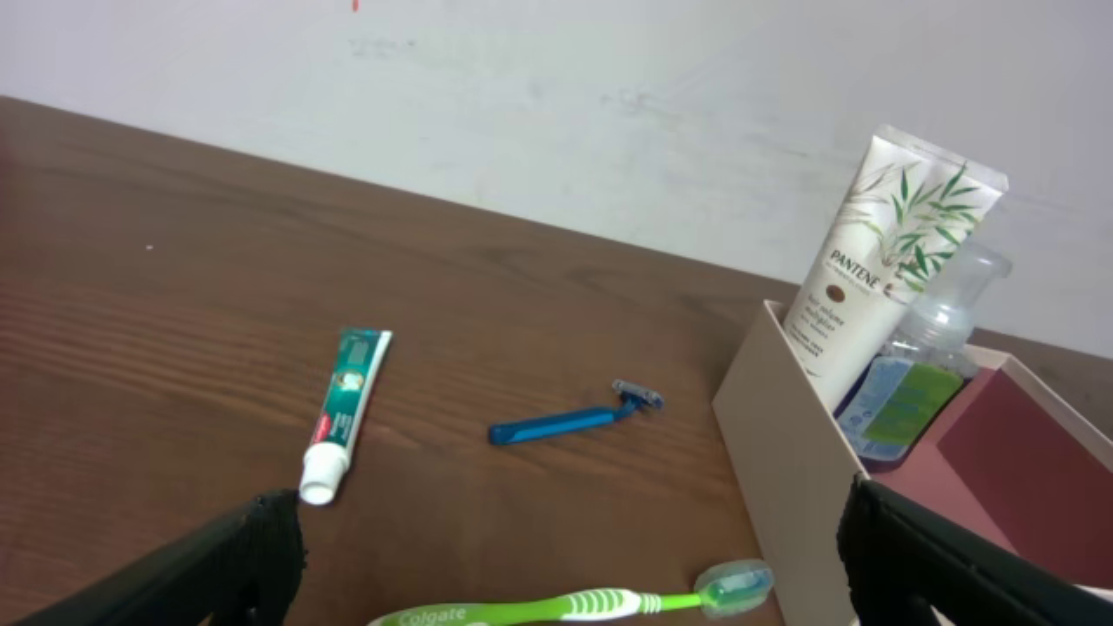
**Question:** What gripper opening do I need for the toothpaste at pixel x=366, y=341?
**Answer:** I'd put it at 2.2 cm.

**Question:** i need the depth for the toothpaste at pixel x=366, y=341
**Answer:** Somewhere near 35.5 cm.

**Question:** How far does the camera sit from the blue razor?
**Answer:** It's 34.0 cm away.

